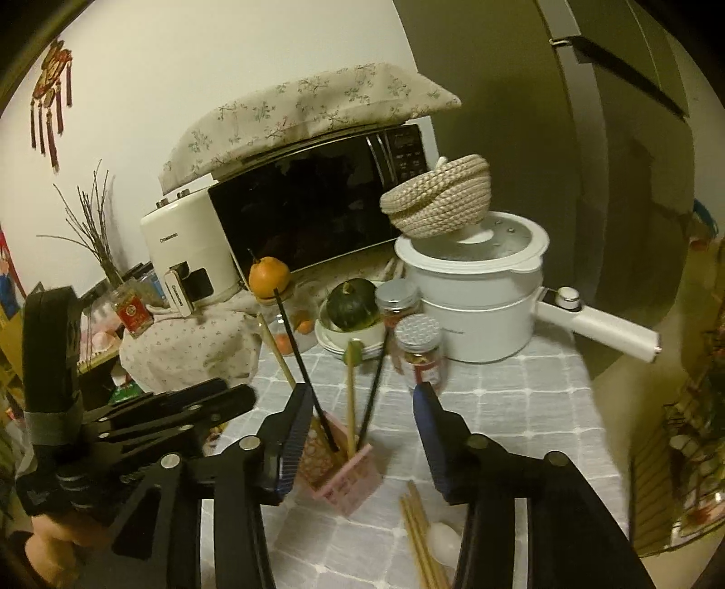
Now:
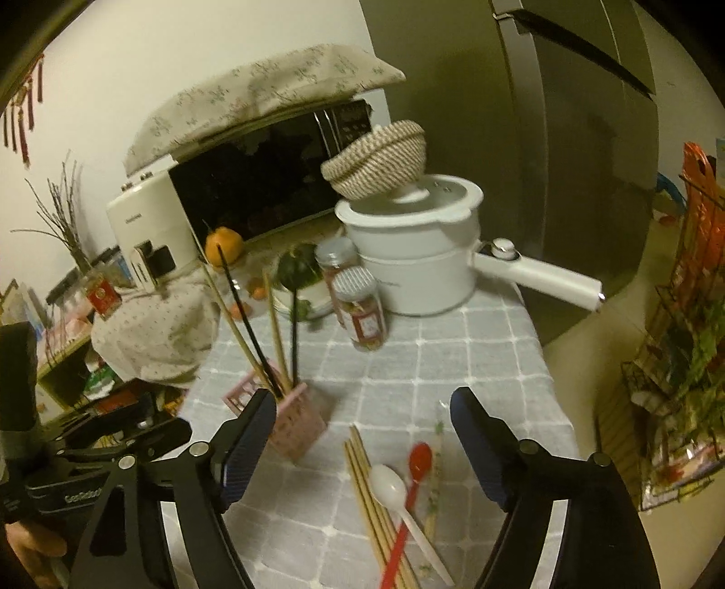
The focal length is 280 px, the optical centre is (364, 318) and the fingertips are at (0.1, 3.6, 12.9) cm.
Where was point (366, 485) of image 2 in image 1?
[423, 542]
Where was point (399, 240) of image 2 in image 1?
[467, 287]
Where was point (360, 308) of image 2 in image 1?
[423, 359]
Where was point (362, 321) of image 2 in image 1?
[424, 371]
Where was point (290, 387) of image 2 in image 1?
[355, 449]
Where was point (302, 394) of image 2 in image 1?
[365, 456]
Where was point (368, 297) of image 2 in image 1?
[433, 348]
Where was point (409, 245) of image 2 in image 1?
[477, 293]
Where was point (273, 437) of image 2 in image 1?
[331, 495]
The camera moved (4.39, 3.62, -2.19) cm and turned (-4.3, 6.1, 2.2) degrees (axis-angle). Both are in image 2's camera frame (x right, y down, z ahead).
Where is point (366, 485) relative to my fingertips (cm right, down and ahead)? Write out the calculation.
Match in image 1: (423, 542)
Lens distortion: too large to triangulate
Depth by eye ≈ 26.9 cm
Right of the camera ≈ 0.2 cm
Down from the camera ≈ 18.4 cm
From the fingertips = (right, down, depth) − fingertips = (0.2, 18.4, 26.9) − (0.1, 3.6, 12.9) = (0.1, 14.8, 14.0) cm
Is that point where the fingertips would close? no
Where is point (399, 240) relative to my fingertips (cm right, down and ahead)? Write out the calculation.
Match in image 1: (467, 287)
Lens distortion: too large to triangulate
Depth by eye ≈ 35.1 cm
Right of the camera ≈ 4.5 cm
Down from the camera ≈ -10.2 cm
From the fingertips = (right, down, depth) − fingertips = (4.5, -10.2, 35.1) − (0.1, 3.6, 12.9) = (4.4, -13.8, 22.2) cm
Is that point where the fingertips would close? no
